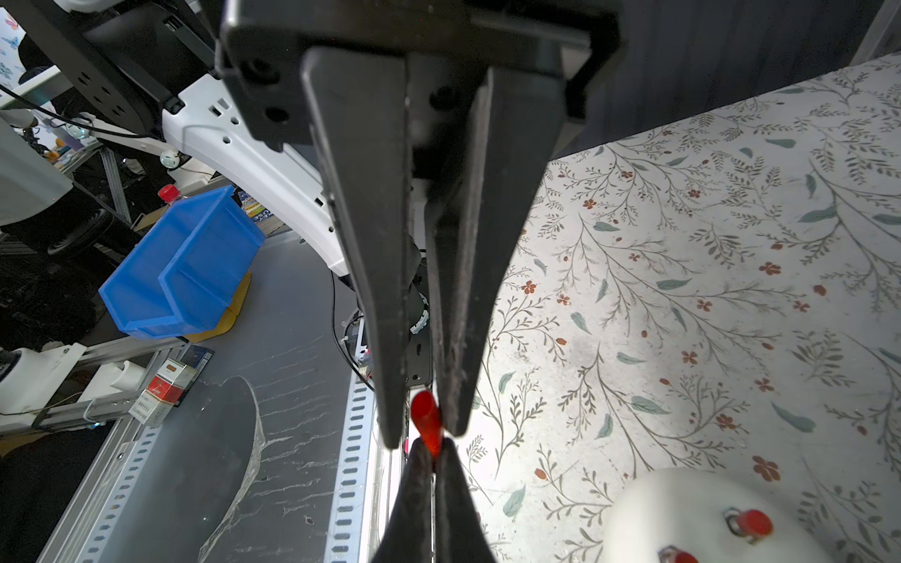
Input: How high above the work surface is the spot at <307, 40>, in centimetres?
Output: About 34.8 centimetres.
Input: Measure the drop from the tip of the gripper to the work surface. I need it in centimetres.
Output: About 25.9 centimetres.
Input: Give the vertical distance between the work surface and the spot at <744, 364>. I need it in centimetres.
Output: About 0.0 centimetres.
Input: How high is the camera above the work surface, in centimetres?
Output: About 35.9 centimetres.
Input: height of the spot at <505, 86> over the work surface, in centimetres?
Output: About 32.8 centimetres.
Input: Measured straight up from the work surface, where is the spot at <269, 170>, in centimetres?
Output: About 25.7 centimetres.
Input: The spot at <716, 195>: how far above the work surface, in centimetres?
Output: About 0.0 centimetres.
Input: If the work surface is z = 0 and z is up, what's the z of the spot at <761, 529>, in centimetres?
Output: About 11.4 centimetres.
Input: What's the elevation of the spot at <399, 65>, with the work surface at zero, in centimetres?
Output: About 34.0 centimetres.
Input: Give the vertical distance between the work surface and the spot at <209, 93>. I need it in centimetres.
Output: About 31.7 centimetres.
